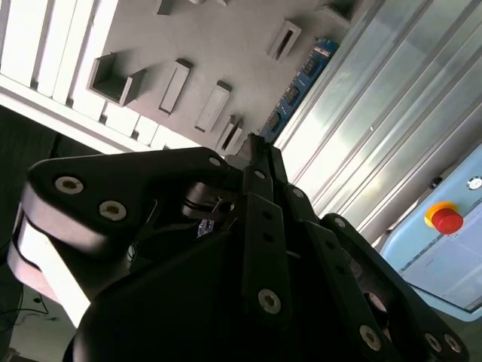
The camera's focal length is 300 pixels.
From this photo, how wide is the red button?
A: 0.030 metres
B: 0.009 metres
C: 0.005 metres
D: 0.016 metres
A
